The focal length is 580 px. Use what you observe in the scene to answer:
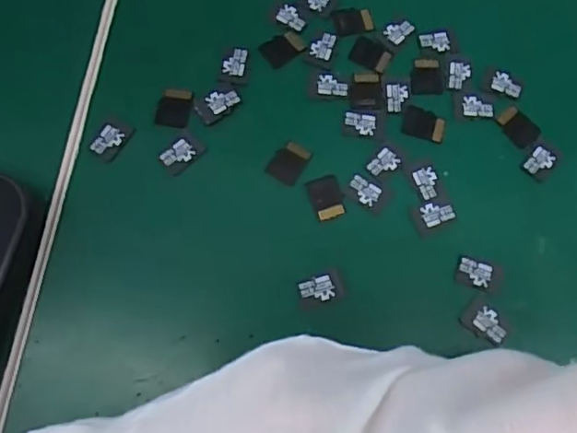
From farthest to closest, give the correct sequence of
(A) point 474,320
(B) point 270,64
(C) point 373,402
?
(B) point 270,64, (A) point 474,320, (C) point 373,402

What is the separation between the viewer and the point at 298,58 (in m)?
0.216

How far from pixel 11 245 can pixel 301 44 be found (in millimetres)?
122

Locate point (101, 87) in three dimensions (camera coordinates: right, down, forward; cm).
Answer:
(-6.6, -4.6, 20.8)

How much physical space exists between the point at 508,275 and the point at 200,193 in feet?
0.354

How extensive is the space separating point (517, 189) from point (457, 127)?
0.100 feet

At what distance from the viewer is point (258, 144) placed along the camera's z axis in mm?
206

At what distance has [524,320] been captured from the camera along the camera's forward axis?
0.192 m

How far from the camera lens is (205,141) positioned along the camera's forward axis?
20.5 centimetres

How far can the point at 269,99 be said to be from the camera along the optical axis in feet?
0.691

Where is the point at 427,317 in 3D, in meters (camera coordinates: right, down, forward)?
(0.046, 0.033, 0.192)

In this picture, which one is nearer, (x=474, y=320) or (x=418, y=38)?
(x=474, y=320)

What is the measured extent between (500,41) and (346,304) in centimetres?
11.9

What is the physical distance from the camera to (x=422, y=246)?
19.9cm

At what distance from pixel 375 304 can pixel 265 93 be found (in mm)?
84

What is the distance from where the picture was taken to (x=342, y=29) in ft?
0.723

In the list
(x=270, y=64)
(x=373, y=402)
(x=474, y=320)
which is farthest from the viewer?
(x=270, y=64)

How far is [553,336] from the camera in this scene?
191mm

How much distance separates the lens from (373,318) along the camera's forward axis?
0.625 ft

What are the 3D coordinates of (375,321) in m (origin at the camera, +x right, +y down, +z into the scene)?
(0.028, 0.034, 0.190)

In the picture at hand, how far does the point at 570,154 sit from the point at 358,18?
0.092 metres

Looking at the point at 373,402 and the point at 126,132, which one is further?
the point at 126,132
